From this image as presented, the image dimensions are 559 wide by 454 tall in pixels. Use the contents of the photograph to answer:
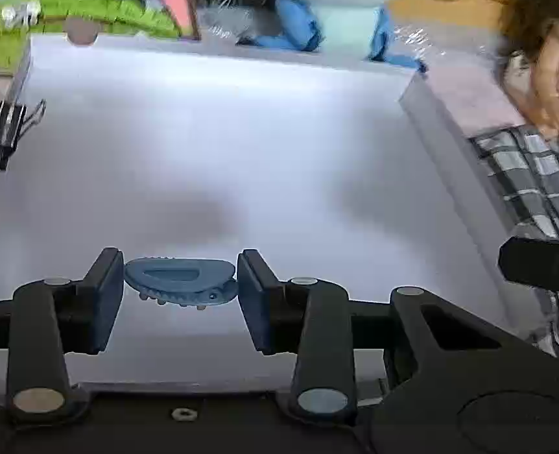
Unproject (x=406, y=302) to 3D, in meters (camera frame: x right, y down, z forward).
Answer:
(0.026, 0.016, 0.097)

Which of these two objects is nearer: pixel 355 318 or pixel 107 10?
pixel 355 318

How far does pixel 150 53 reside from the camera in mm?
299

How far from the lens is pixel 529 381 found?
6.7cm

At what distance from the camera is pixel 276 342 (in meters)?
0.10

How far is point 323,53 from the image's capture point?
1.166ft

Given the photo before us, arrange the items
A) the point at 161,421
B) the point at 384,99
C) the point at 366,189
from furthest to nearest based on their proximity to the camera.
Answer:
the point at 384,99, the point at 366,189, the point at 161,421

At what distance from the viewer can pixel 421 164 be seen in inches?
13.65

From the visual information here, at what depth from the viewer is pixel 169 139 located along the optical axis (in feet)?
0.93

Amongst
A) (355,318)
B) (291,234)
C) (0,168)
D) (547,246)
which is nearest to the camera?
(355,318)

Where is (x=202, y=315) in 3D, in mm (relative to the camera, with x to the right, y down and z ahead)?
(-35, 42, 226)

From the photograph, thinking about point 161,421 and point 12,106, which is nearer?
point 161,421

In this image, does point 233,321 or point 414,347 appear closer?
point 414,347

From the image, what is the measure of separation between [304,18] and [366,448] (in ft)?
1.10

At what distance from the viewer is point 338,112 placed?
347 millimetres

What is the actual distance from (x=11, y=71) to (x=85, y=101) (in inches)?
2.76

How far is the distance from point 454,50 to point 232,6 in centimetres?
24.6

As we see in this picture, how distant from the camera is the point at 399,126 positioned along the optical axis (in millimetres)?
365

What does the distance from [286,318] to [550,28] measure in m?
0.50

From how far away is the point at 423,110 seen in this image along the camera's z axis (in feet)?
1.20

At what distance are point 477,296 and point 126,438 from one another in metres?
0.27

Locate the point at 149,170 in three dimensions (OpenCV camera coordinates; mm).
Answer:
(-73, -32, 265)

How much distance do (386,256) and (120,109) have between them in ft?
0.61
